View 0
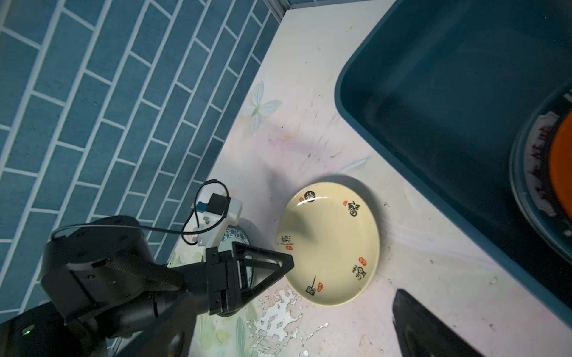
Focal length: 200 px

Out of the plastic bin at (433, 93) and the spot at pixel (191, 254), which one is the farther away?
the spot at pixel (191, 254)
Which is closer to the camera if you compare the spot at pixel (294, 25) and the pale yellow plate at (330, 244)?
the pale yellow plate at (330, 244)
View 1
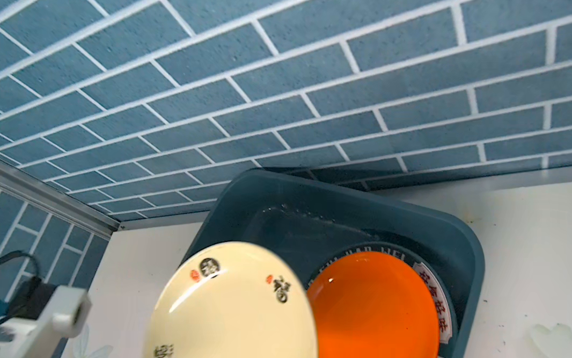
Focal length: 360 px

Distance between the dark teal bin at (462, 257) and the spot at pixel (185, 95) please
32.6 cm
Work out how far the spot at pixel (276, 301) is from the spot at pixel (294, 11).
21.2 cm
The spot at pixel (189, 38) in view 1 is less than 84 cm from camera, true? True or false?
true
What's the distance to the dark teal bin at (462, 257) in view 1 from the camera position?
32.5 cm
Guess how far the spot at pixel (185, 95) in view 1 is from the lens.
41.3 cm
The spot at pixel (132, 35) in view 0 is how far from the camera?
35.1 cm
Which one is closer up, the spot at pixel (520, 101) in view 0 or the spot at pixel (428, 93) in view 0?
the spot at pixel (520, 101) in view 0
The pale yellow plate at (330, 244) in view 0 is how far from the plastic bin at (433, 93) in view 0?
21.9 cm
